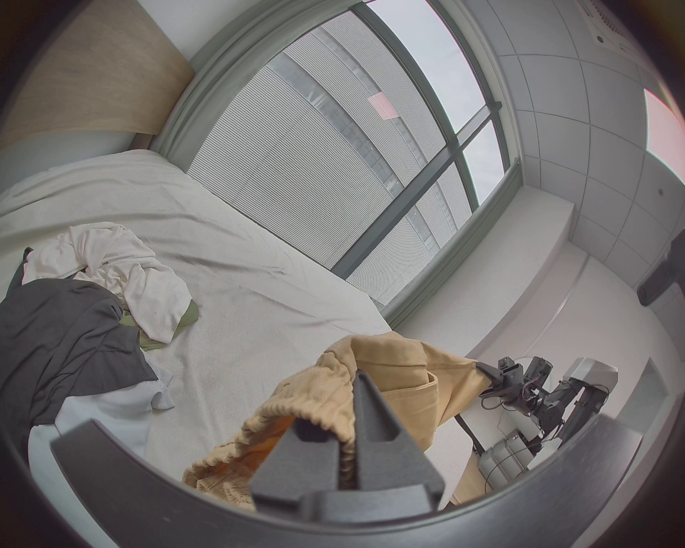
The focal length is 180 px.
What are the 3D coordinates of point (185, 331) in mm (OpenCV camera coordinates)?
(-297, 109, 276)

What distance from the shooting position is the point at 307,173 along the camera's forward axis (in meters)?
1.14

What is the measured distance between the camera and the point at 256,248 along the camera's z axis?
783mm

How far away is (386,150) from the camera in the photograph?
1.23 m

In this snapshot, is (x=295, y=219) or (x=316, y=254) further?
(x=316, y=254)

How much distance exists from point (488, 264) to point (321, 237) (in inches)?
72.22

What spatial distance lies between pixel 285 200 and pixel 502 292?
7.179 feet

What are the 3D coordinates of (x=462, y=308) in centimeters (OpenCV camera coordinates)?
(129.1, 36.3, 174.3)

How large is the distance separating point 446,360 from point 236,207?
50.77 inches

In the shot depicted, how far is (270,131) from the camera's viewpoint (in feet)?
2.95

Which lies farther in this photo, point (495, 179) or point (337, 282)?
point (495, 179)

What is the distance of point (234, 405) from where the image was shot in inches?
9.62

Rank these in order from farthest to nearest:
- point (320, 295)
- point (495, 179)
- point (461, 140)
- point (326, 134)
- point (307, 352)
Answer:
point (495, 179) → point (461, 140) → point (326, 134) → point (320, 295) → point (307, 352)

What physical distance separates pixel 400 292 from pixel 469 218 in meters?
1.13

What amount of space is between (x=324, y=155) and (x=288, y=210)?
0.45 metres

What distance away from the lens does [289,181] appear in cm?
111.4

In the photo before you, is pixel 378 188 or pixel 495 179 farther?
pixel 495 179

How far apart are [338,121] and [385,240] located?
3.255 ft

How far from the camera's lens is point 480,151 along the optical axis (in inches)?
54.19

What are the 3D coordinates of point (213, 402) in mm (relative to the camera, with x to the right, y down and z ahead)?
(-207, 208, 221)

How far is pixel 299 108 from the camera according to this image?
0.88 metres

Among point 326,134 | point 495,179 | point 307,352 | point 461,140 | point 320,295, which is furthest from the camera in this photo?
point 495,179

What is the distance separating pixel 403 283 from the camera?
1925 millimetres
